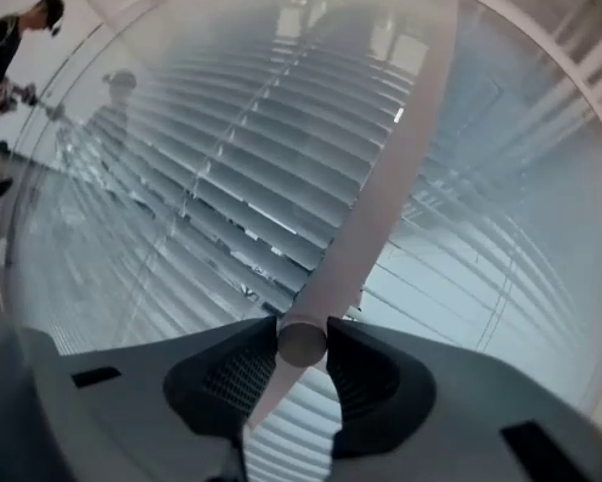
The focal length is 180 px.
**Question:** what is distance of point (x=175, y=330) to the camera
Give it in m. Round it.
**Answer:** 0.17 m

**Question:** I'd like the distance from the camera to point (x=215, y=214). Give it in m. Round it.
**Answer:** 0.18 m

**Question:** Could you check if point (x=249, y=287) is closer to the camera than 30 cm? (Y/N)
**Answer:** Y

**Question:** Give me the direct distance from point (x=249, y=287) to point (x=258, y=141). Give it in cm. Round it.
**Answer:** 15 cm

